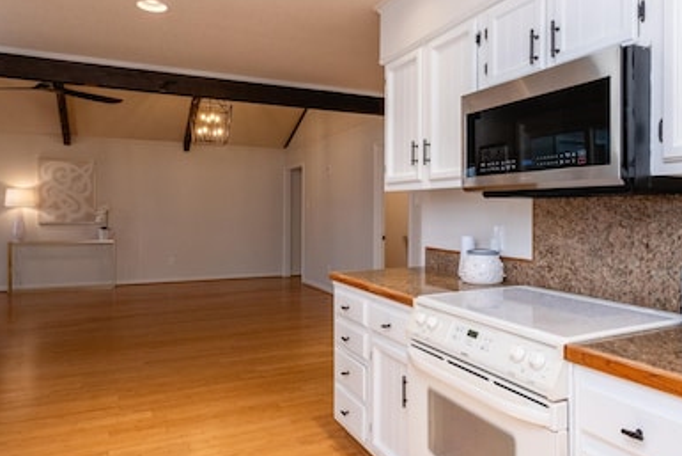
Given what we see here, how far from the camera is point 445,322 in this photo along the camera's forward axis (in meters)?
1.88

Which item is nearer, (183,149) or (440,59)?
(440,59)

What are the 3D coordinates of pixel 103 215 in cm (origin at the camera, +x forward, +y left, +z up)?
(842, 359, 21)

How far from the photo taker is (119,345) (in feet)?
16.4

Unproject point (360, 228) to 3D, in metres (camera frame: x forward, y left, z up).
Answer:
(6.95, -0.27, 0.01)

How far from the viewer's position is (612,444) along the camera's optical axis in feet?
4.17

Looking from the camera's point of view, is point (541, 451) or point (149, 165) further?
point (149, 165)

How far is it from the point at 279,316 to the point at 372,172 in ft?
6.88

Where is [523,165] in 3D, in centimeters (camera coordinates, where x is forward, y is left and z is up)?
(188, -66, 22)

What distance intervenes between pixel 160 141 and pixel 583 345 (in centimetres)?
837

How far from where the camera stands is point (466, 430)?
1.78m

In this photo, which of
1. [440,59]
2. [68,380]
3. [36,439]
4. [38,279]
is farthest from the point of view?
[38,279]

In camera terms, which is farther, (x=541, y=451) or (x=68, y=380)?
(x=68, y=380)

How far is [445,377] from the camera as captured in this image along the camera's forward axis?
1815 millimetres

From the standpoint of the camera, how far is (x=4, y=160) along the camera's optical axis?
8.10 m

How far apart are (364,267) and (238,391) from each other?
332 cm

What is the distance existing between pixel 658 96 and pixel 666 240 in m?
0.51

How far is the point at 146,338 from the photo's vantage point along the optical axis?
5251mm

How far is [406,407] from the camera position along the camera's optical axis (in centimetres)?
221

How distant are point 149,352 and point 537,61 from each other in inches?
160

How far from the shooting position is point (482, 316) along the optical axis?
170cm

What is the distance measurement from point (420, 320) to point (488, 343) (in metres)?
0.40

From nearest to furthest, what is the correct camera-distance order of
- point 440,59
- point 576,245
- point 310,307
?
1. point 576,245
2. point 440,59
3. point 310,307
